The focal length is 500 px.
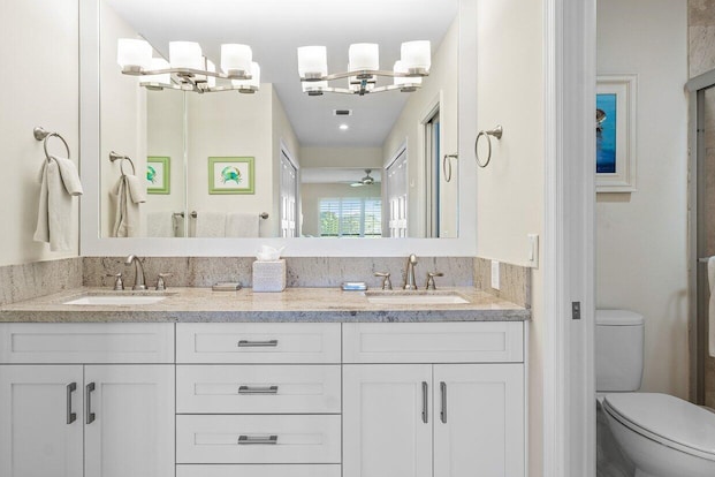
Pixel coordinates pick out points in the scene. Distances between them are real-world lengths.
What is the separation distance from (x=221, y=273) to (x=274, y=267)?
0.31m

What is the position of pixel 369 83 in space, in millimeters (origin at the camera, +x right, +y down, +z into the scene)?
(54, -726, 2338)

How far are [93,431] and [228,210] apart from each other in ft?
3.48

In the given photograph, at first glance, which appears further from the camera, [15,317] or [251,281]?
[251,281]

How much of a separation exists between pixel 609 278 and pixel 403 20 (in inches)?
62.7

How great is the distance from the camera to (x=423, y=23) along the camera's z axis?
2.35m

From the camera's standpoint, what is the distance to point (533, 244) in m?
1.66

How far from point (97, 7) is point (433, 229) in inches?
74.5

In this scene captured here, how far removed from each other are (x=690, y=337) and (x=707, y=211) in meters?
0.61

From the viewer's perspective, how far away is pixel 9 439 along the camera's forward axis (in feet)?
5.57

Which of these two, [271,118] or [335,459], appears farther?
[271,118]

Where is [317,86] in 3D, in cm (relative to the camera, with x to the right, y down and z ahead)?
(-19, -71, 233)

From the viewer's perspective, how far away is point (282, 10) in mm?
2344

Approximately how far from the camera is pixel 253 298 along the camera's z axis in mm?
2000

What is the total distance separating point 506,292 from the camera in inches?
76.3

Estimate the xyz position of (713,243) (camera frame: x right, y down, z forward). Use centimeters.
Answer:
(171, 2, 241)

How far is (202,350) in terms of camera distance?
5.62ft

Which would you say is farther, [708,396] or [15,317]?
[708,396]

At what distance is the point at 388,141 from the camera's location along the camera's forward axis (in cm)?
239

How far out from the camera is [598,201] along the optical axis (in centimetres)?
244

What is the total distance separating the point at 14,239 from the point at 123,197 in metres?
0.55
